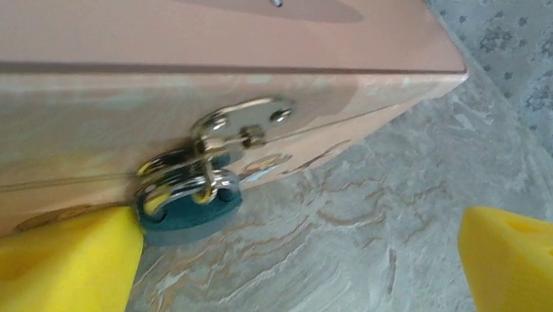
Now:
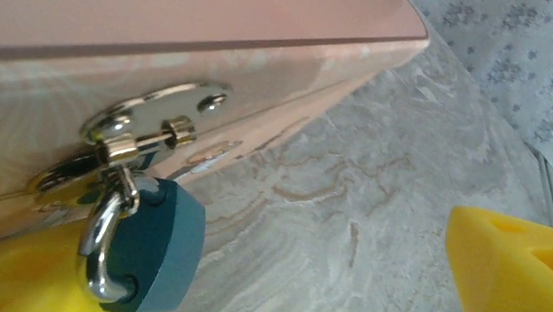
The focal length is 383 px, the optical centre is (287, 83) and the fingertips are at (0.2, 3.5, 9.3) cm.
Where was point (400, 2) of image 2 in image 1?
[440, 38]
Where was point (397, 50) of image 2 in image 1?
[436, 82]
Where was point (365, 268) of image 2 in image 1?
[403, 295]
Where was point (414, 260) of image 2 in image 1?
[450, 290]
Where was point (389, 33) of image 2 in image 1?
[429, 67]
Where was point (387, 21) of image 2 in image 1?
[428, 56]
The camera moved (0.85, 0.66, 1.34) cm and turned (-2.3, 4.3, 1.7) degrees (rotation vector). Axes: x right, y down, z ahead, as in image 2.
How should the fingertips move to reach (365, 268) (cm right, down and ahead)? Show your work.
In image 1: (403, 295)
Lens distortion: small, but the point shifts too little to triangulate reliably
Depth ≈ 17.4 cm
Right of the camera = (x - centre x) · depth / focal length = (365 - 287) · 17.4 / 383 = 3.5 cm
Down from the camera = (y - centre y) · depth / focal length = (268 - 83) · 17.4 / 383 = 8.4 cm
Offset = (right, down, depth) - fingertips = (3.5, 8.4, 17.4) - (0.2, 3.5, 9.3) = (3.3, 4.9, 8.1) cm
Is that point where the fingertips would close? no
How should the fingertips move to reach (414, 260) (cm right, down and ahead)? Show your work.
In image 1: (450, 290)
Lens distortion: small
With the camera's turn undone = (450, 290) rotated by (2.3, -4.3, -1.7) degrees = (420, 261)
Parallax in x = 420 - 414 = 6 px, too small to triangulate
Depth ≈ 20.4 cm
Right of the camera = (x - centre x) · depth / focal length = (414 - 287) · 20.4 / 383 = 6.8 cm
Down from the camera = (y - centre y) · depth / focal length = (260 - 83) · 20.4 / 383 = 9.4 cm
Offset = (right, down, depth) - fingertips = (6.8, 9.4, 20.4) - (0.2, 3.5, 9.3) = (6.6, 5.9, 11.1) cm
Is that point where the fingertips would close? no
